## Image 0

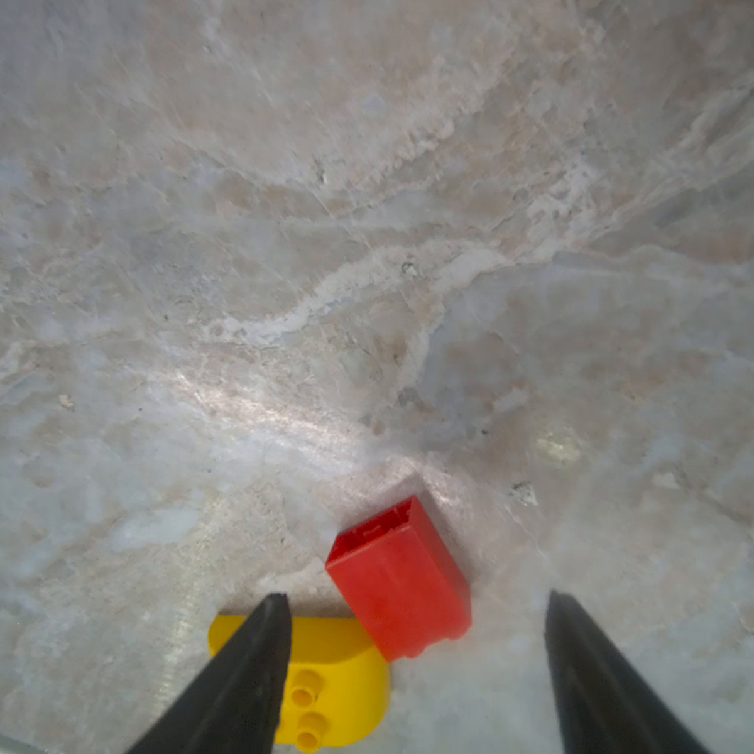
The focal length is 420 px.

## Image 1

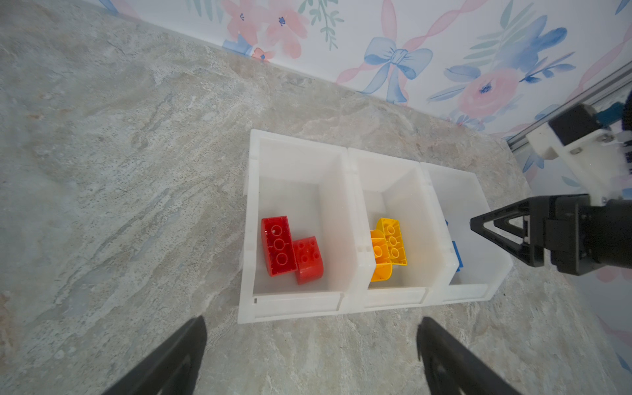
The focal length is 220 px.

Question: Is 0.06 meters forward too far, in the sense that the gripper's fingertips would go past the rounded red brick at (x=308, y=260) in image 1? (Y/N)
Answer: N

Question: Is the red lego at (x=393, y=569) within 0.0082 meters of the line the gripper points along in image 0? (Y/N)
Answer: N

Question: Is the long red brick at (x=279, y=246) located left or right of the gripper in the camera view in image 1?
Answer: left

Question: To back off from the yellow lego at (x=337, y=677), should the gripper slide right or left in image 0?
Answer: right

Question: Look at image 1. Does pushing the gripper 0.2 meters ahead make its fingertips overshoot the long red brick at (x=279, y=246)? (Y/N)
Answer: Y

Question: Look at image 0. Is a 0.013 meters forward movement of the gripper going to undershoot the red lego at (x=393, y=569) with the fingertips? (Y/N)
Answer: Y

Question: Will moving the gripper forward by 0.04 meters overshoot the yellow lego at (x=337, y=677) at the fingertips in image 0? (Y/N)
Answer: Y

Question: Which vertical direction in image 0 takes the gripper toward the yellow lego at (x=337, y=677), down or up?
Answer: down

